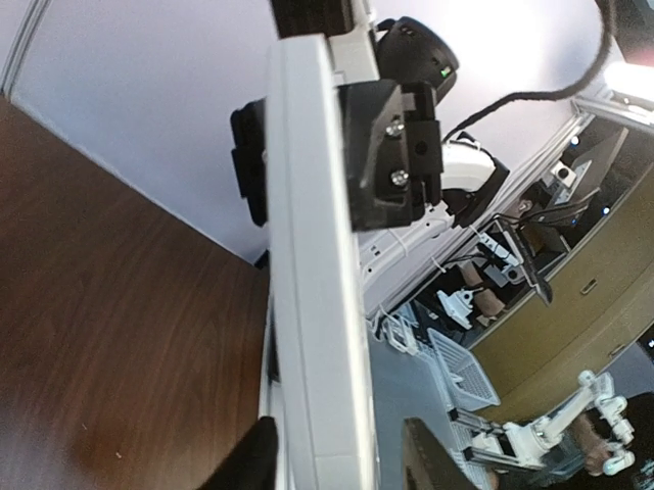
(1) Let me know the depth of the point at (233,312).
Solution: It's 20.6 in away.
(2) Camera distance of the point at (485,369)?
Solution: I'd say 103.2 in.
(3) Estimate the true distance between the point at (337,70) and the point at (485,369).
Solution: Around 117.2 in, point to point.
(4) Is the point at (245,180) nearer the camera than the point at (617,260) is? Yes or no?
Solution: yes
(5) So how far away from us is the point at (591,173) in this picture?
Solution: Close to 22.0 in.
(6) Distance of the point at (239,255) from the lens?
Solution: Looks like 27.8 in.
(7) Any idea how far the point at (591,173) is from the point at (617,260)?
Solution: They're about 90.4 in apart.
